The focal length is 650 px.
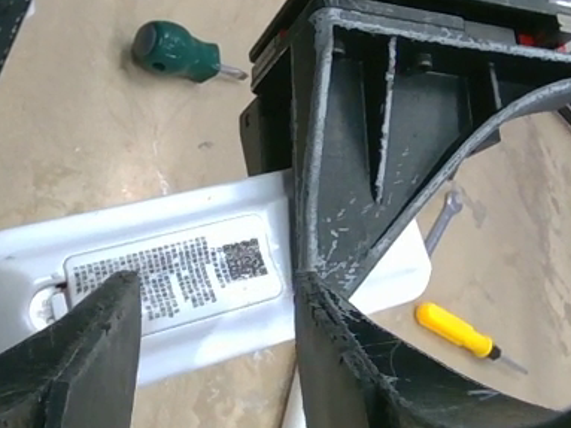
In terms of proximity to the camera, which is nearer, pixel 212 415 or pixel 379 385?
pixel 379 385

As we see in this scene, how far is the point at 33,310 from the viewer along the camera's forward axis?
0.159 m

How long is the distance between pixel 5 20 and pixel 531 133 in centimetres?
61.3

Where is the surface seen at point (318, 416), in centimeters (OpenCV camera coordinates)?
(0.5, 3.3, 11.1)

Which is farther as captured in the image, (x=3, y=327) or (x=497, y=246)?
(x=497, y=246)

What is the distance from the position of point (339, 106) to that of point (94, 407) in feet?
0.412

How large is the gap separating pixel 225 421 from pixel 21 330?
0.833ft

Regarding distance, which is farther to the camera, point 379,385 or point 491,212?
point 491,212

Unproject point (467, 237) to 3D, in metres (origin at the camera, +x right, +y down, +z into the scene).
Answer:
(0.167, 0.021, 0.623)

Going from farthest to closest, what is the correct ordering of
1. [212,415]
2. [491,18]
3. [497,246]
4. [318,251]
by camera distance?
1. [497,246]
2. [212,415]
3. [491,18]
4. [318,251]

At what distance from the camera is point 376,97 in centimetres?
19.2

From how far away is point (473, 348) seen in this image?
55.9 cm

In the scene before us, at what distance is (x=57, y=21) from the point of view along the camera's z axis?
38.3cm

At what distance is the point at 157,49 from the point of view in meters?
0.396

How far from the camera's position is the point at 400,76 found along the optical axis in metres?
0.199

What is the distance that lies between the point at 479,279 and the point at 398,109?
45.2cm

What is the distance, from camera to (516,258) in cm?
67.4

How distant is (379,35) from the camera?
0.615 feet

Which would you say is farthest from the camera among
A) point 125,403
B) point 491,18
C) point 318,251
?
point 491,18

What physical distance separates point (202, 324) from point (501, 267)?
52.8cm

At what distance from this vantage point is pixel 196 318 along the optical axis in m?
0.173

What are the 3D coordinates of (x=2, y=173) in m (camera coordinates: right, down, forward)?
(-0.154, -0.022, 0.337)

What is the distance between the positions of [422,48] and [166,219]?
0.301 feet
